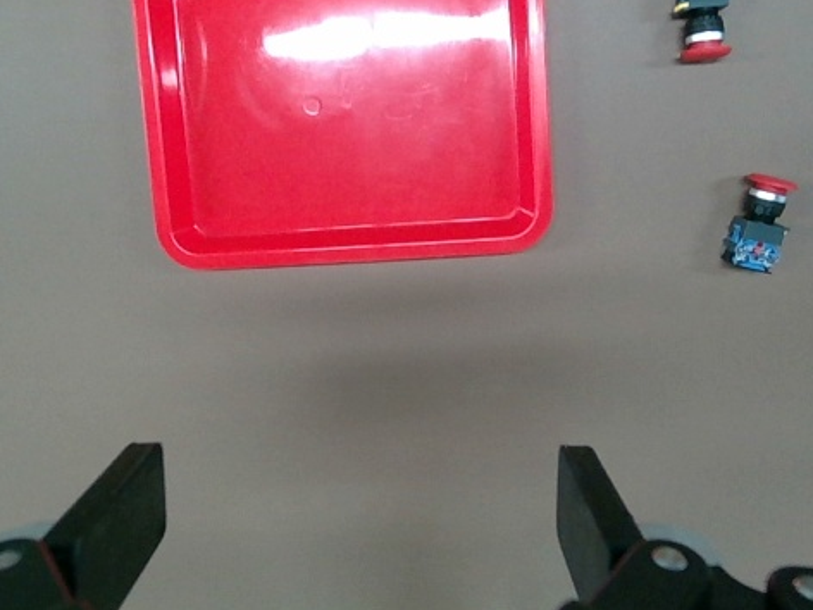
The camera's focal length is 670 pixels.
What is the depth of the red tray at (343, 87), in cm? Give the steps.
Actual size ≈ 32.8 cm
Edge pixels: (145, 108), (545, 85)
Apparent size = √((545 - 145)² + (108 - 85)²) = 401 px
Distance = focal length · actual size / apparent size = 670 · 32.8 / 401 = 54.8 cm
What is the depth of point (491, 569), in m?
0.614
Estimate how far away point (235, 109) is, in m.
0.572
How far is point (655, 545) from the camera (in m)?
0.109
